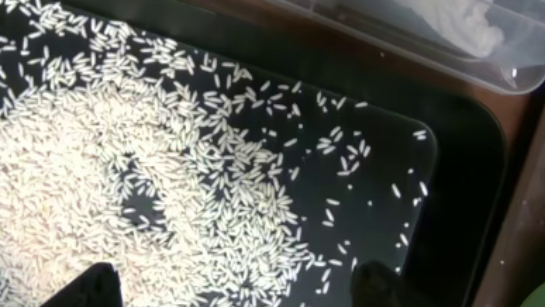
Input: What is the depth value of point x=326, y=3?
Output: 22.5 cm
Input: I'd like the distance from the camera to point x=259, y=154.
Output: 22.6 cm
Input: Can you estimate how far point x=416, y=55 is from point x=279, y=272?
Output: 12.7 cm
Input: Where along the depth axis is point x=203, y=255, counting from the camera?
Output: 22.4 cm
Input: Estimate the real-world distance between point x=202, y=273 and point x=203, y=255.
Output: 0.9 cm
